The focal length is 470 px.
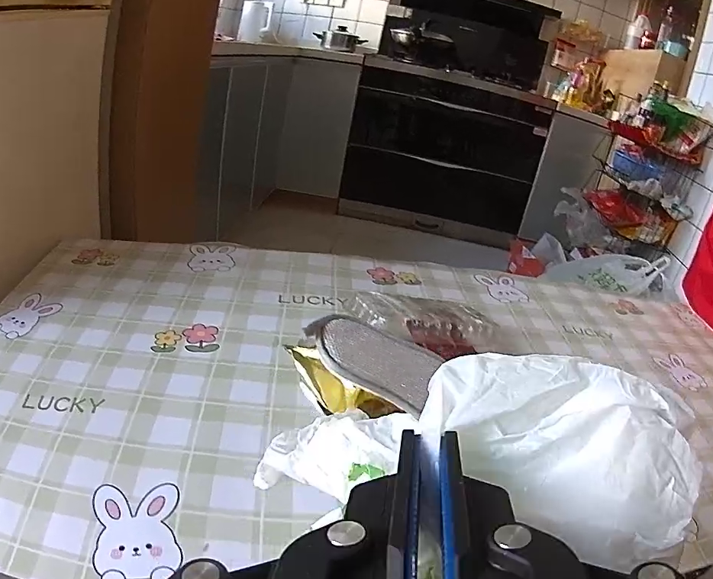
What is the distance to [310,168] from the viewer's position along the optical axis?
88.73 inches

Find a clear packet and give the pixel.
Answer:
(429, 314)

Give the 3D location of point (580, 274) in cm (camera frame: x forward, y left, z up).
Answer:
(148.0, -76.1, 6.1)

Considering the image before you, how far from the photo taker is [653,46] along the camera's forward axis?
1682 millimetres

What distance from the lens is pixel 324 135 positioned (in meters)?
2.166

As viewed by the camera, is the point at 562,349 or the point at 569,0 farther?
the point at 569,0

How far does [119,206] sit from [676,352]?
3.538 feet

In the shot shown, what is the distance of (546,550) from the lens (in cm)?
6.9

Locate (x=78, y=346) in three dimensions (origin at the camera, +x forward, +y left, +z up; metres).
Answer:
(0.463, 0.318, -0.058)

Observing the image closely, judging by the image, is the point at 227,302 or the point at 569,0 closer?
the point at 227,302

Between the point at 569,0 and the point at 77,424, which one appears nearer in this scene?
the point at 77,424

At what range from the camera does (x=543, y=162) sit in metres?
2.032

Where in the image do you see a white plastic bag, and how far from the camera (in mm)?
(566, 425), 133 mm

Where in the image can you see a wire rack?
(650,172)

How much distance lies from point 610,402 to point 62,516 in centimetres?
37.8

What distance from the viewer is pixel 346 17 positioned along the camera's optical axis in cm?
237.3

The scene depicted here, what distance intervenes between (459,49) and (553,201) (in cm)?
97.4

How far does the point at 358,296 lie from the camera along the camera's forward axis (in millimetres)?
590

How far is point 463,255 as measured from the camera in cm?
214.6

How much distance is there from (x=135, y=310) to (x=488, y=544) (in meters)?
0.555
